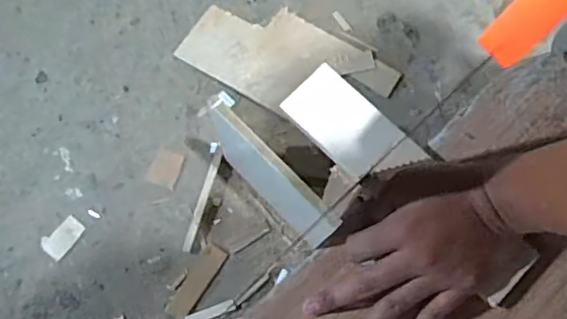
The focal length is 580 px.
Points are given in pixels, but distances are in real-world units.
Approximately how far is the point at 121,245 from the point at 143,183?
13.7cm

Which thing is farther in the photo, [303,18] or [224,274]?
[303,18]

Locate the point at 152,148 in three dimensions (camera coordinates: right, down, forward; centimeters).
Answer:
(-28.4, -2.4, 124.7)

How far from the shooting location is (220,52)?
1297 millimetres

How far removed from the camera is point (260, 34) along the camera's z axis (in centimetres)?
131.4

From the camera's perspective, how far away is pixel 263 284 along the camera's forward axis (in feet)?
3.814

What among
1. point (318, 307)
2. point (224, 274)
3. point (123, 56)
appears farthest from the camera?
point (123, 56)

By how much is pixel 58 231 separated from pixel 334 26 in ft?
2.474

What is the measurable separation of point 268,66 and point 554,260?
92.0 centimetres

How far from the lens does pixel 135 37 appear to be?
4.307ft

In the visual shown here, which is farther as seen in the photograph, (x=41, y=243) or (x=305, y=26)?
(x=305, y=26)

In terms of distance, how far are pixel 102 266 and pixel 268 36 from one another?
61.7cm

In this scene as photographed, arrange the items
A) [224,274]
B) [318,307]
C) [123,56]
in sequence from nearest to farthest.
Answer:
[318,307] → [224,274] → [123,56]

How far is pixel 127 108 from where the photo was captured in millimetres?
1264

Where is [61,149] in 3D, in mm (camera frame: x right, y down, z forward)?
(-479, -21, 1237)

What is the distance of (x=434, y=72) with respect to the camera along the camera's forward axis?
1300 millimetres

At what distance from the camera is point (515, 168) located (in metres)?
0.381

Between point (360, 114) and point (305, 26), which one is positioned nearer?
point (360, 114)

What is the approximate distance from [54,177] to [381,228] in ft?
3.203

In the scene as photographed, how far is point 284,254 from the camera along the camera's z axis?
3.879 ft

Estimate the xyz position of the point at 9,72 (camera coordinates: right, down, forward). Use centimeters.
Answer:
(-61.1, -19.4, 128.1)

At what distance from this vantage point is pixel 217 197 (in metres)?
1.215

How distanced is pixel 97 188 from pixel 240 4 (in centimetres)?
53.2
